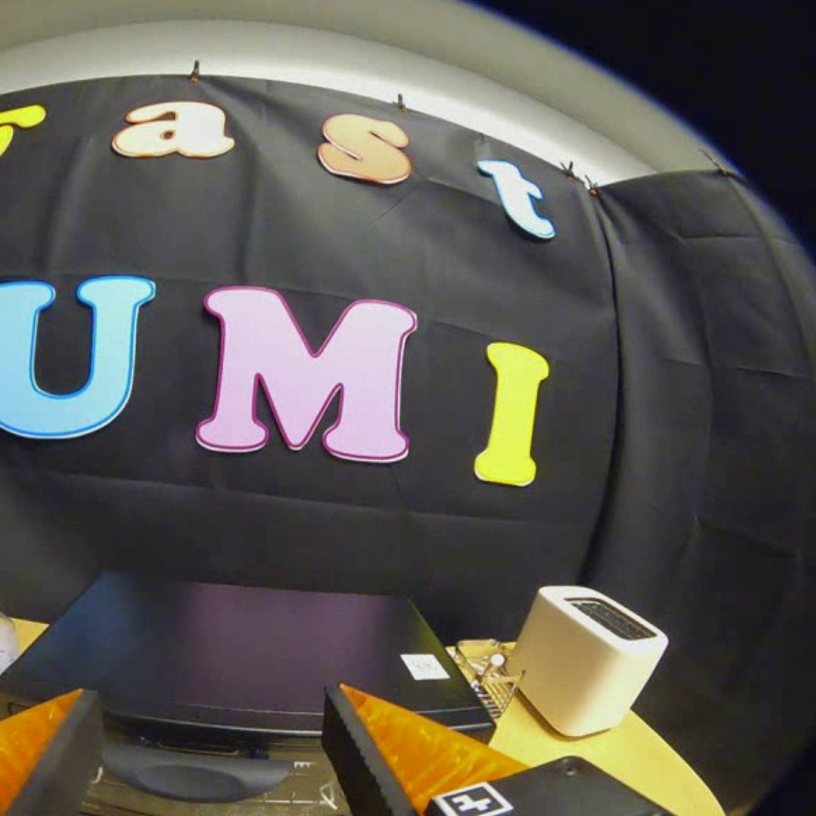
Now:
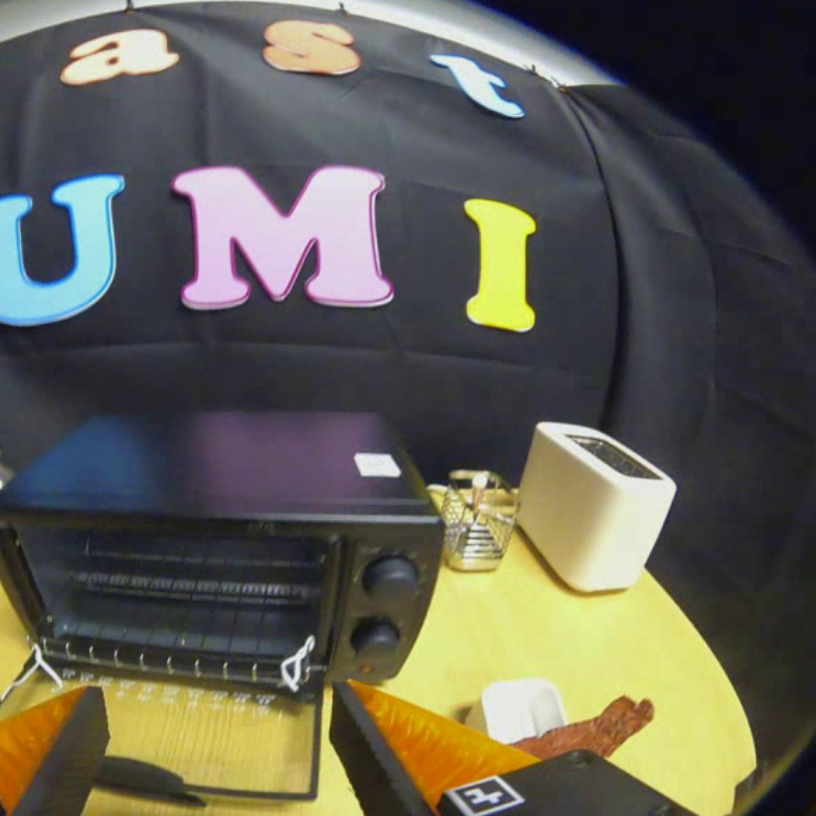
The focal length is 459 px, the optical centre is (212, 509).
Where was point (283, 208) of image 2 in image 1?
[314, 345]
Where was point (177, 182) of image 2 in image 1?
[210, 300]
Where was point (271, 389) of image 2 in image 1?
[273, 540]
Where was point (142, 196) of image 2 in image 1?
[171, 310]
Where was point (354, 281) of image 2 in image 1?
[372, 434]
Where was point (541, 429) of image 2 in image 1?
[543, 594]
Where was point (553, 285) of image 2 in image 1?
[556, 433]
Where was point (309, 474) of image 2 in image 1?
[368, 678]
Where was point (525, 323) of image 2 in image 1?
[526, 477]
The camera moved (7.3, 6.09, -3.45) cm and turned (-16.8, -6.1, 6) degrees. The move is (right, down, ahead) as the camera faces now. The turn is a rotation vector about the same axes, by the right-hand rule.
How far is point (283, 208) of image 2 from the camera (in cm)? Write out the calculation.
Match in image 1: (314, 345)
Lens distortion: too large to triangulate
Depth by eye ≈ 59.8 cm
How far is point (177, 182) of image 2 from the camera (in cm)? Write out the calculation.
Match in image 1: (210, 300)
Lens distortion: too large to triangulate
Depth by eye ≈ 58.0 cm
